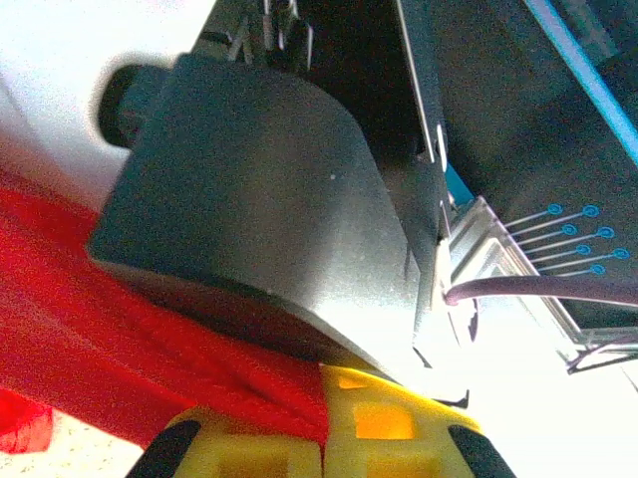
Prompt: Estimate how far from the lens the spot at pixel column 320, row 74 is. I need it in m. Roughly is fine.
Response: 0.12 meters

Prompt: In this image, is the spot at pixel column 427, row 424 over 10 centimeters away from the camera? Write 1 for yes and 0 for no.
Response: 0

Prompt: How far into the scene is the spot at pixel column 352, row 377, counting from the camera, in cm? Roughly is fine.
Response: 8 centimeters

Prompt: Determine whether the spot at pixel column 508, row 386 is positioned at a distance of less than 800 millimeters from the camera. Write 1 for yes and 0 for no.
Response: 1

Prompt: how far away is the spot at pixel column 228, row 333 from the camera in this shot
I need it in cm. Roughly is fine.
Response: 7 centimeters

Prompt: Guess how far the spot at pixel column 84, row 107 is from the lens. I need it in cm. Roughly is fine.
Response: 5 centimeters

